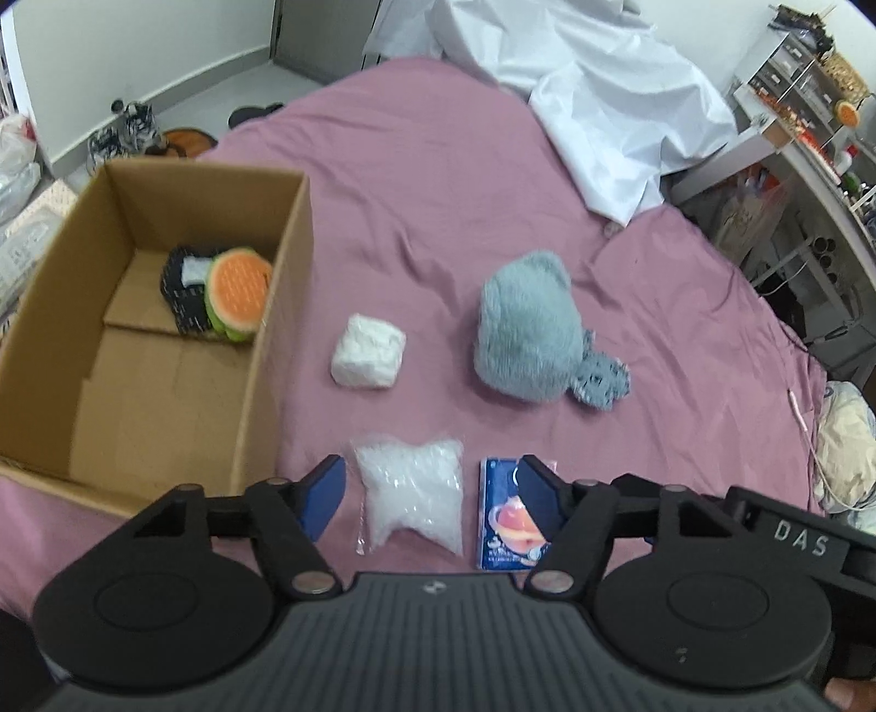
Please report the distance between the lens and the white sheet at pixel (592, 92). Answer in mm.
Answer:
504 millimetres
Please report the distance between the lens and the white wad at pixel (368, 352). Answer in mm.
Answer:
248 millimetres
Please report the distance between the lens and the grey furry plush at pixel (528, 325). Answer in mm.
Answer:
234 millimetres
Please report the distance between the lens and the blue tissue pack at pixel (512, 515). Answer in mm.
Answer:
228 millimetres
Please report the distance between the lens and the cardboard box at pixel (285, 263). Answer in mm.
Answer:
187 millimetres
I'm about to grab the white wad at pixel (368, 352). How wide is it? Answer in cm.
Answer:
4.3 centimetres
